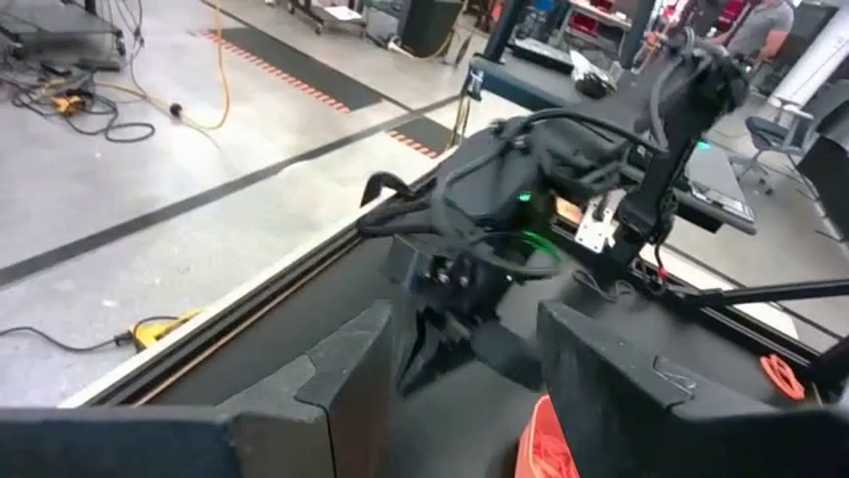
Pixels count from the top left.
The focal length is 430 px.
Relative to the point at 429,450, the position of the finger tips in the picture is higher.
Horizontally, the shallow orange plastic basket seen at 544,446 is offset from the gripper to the right.
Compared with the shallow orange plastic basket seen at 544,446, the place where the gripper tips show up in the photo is higher.
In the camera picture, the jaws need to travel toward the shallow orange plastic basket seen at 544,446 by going down.
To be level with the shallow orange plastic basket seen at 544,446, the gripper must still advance 24.1 centimetres.
